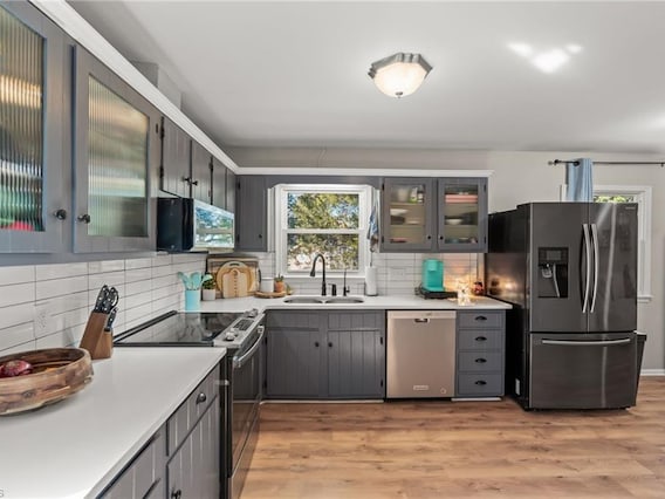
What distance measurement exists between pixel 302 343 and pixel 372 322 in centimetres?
64

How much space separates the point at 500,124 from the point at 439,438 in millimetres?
2564

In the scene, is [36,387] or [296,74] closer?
[36,387]

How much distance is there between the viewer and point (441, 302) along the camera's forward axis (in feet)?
11.4

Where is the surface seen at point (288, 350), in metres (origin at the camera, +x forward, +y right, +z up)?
(3.30, -0.39, -0.89)

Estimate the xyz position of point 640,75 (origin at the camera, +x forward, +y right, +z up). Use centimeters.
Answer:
(231, 187, 105)

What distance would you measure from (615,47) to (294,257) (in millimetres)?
3001

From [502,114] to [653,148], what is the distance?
7.23ft

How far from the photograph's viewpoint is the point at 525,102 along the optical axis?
8.94 feet

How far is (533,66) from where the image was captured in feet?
7.12

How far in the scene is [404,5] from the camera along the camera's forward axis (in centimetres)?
162

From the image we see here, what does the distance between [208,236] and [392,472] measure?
1.84 meters

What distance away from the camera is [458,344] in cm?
338

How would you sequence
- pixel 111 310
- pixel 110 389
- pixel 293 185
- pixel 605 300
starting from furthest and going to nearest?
pixel 293 185, pixel 605 300, pixel 111 310, pixel 110 389

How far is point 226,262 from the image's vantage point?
3.74m

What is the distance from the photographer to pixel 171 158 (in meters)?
2.07

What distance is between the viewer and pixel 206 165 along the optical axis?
271cm

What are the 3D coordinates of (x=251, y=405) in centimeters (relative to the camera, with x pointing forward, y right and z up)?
(241, -52, -100)

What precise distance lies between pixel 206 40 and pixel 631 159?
4517mm

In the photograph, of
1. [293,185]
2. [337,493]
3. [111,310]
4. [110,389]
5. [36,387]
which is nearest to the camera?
[36,387]

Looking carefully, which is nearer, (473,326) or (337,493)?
(337,493)

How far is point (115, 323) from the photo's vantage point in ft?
6.69

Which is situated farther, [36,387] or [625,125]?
[625,125]
